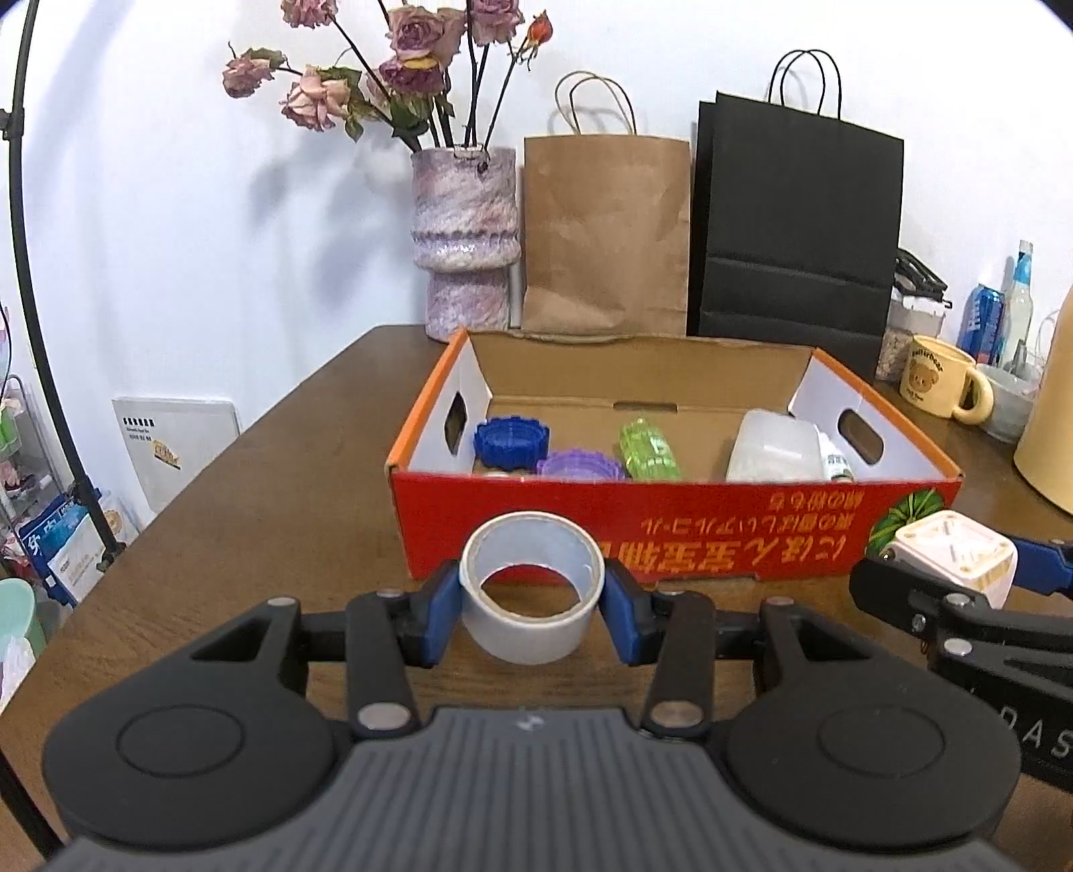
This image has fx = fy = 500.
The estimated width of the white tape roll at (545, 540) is 40 mm.
